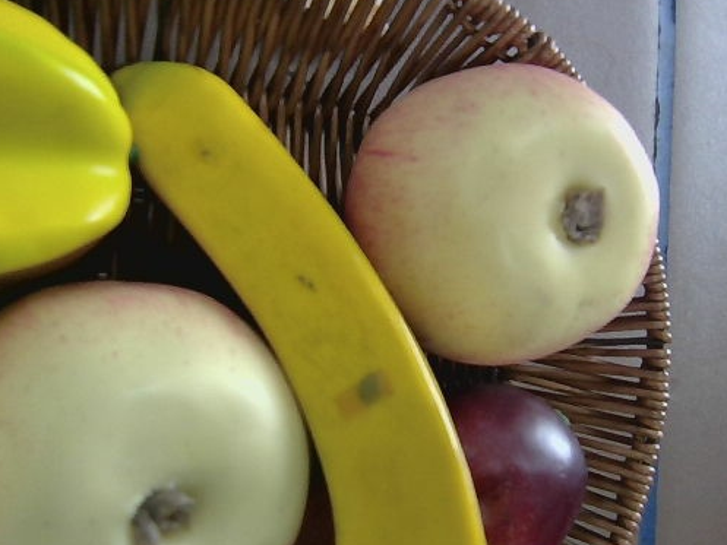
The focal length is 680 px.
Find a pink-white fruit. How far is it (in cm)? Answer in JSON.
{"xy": [501, 206], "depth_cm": 15.4}
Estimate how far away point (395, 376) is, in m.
0.14
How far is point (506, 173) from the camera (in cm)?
15.4
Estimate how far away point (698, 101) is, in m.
0.29
